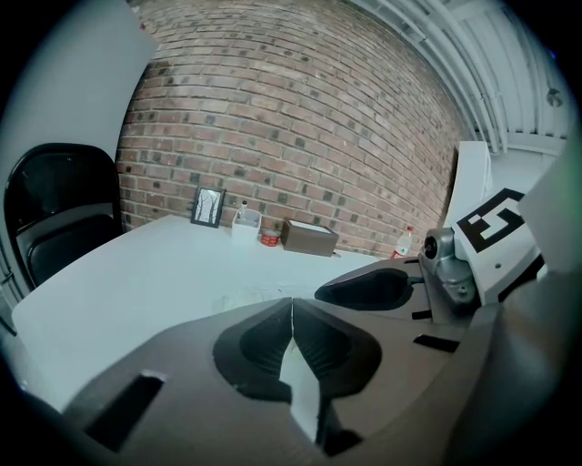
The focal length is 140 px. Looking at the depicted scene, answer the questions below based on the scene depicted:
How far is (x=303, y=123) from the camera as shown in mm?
464

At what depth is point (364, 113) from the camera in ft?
1.580

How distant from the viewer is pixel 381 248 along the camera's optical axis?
0.761m

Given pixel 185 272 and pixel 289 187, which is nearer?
pixel 185 272

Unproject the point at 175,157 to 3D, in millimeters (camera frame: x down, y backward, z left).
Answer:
(-288, -407, 455)

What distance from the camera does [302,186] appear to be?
1.807 ft

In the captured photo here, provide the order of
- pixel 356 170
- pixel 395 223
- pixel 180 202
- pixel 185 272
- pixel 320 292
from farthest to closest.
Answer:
pixel 395 223 > pixel 356 170 > pixel 180 202 > pixel 185 272 > pixel 320 292

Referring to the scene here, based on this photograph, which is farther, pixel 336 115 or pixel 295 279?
pixel 336 115

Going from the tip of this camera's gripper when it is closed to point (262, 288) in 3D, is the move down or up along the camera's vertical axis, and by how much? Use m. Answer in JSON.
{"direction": "down", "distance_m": 0.069}

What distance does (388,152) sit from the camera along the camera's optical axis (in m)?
0.567

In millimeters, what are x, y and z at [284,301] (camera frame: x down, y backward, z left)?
(52, -93, 5)

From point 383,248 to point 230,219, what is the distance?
0.872m

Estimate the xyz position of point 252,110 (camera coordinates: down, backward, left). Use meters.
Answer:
(-0.459, -0.413, 0.149)

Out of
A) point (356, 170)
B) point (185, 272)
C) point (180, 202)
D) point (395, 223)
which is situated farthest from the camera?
point (395, 223)

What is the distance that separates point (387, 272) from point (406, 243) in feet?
2.172

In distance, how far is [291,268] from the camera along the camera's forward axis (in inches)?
15.07

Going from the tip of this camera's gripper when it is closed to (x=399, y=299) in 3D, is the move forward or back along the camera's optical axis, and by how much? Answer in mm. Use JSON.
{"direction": "back", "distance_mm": 30}

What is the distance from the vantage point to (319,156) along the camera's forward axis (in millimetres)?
522

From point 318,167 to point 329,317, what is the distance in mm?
571

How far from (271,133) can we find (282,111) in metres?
0.103

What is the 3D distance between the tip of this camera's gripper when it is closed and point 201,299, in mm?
198

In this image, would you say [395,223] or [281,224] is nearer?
[281,224]

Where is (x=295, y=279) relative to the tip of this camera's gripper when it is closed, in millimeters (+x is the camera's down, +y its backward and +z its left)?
(72, -229, -1)

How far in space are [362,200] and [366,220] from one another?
112mm

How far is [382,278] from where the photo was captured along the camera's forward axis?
0.388ft

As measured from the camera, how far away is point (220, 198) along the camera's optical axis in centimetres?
48.5

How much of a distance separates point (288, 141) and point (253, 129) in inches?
5.65
